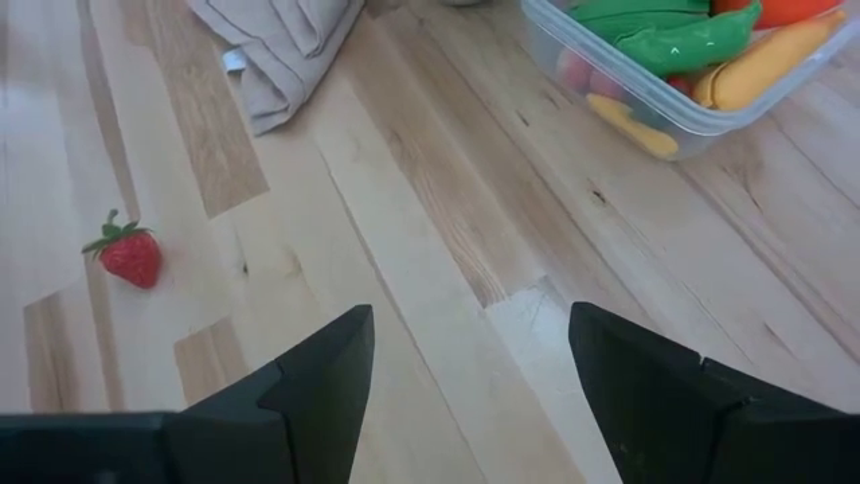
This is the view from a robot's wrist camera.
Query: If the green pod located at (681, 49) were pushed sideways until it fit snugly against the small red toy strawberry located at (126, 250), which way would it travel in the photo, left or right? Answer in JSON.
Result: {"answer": "left"}
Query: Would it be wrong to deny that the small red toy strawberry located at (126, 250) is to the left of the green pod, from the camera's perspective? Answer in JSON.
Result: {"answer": "yes"}
